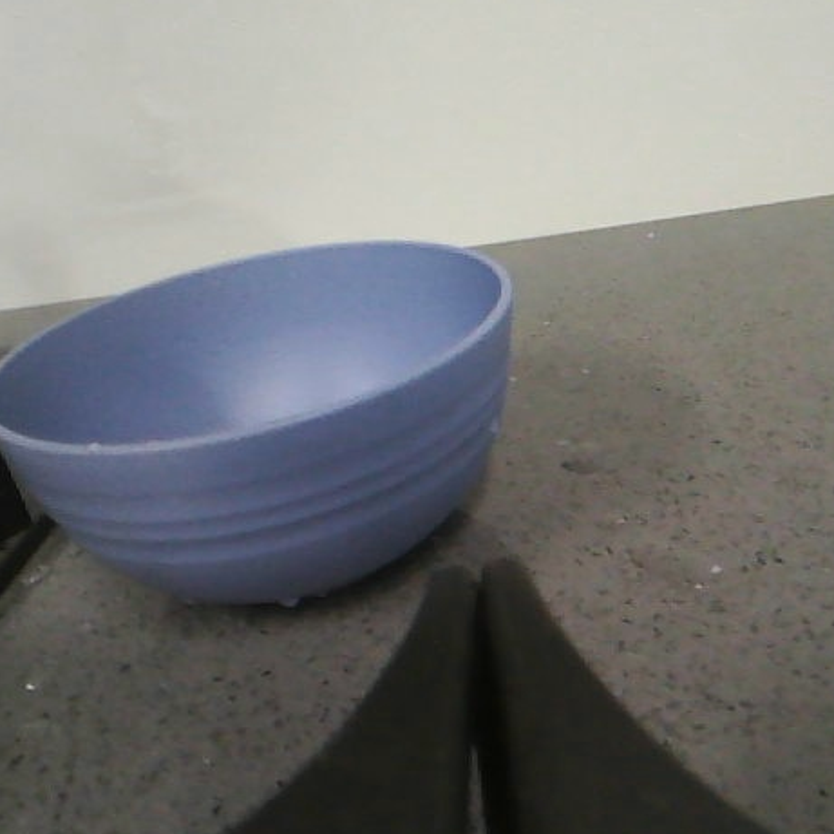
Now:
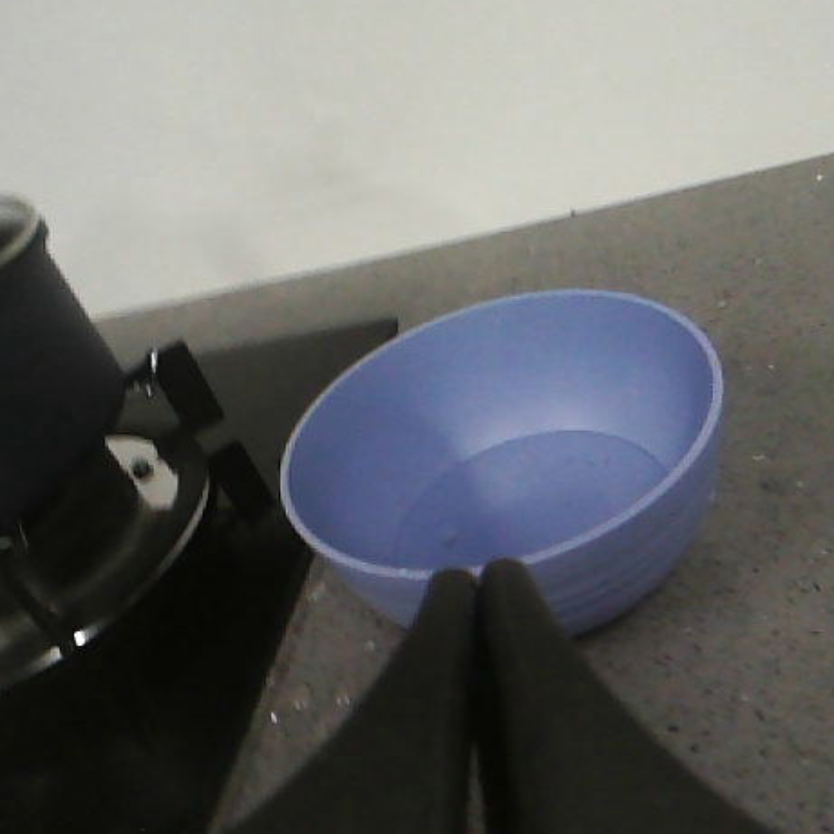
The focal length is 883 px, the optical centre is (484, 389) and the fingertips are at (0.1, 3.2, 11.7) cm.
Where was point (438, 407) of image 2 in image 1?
[210, 367]
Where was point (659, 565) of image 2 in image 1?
[416, 490]
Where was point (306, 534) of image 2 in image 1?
out of view
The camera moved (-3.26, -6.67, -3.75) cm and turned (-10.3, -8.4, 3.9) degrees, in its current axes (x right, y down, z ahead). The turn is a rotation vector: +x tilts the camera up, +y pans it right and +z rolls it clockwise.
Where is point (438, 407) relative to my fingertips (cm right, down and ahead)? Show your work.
In image 1: (210, 367)
Lens distortion: small
With the camera's turn undone = (210, 367) rotated by (10.3, 8.4, -3.9) degrees = (337, 223)
Shift in y = 223 - 407 = -184 px
Pixels from centre = 223 - 389 = -166 px
Depth = (focal length * move down - pixels from centre * move ahead) / shift = (883 * (-6.67) - (-166) * (-3.75)) / (-184) = (-5889.61 - 622.5) / (-184) = -6512.11 / (-184) = 35.4 cm
Right of the camera = (x - centre x) * depth / focal length = (438 - 484) * 35.4 / 883 = -1.8 cm
Down from the camera = (y - centre y) * depth / focal length = (407 - 389) * 35.4 / 883 = 0.7 cm
From the fingertips = (right, down, depth) - fingertips = (-1.8, 0.7, 35.4) - (0.1, 3.2, 11.7) = (-1.9, -2.5, 23.7) cm
Between the fingers? no
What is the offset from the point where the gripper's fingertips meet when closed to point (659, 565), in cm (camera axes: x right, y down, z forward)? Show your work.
In image 1: (416, 490)
Lens distortion: small
With the camera's turn undone = (416, 490) rotated by (10.3, 8.4, -3.9) degrees = (548, 331)
Shift in y = 331 - 565 = -234 px
Pixels from centre = 331 - 389 = -58 px
Depth = (focal length * move down - pixels from centre * move ahead) / shift = (883 * (-6.67) - (-58) * (-3.75)) / (-234) = (-5889.61 - 217.5) / (-234) = -6107.11 / (-234) = 26.1 cm
Right of the camera = (x - centre x) * depth / focal length = (659 - 484) * 26.1 / 883 = 5.2 cm
Down from the camera = (y - centre y) * depth / focal length = (565 - 389) * 26.1 / 883 = 5.2 cm
From the fingertips = (right, down, depth) - fingertips = (5.2, 5.2, 26.1) - (0.1, 3.2, 11.7) = (5.1, 2.0, 14.4) cm
Between the fingers? no
